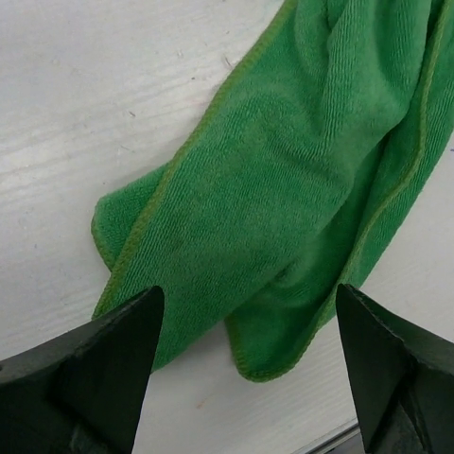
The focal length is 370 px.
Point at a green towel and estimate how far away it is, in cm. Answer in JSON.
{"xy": [312, 170], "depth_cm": 17.1}
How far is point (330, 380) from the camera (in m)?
0.209
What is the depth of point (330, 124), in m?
0.166
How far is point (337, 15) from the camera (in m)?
0.170
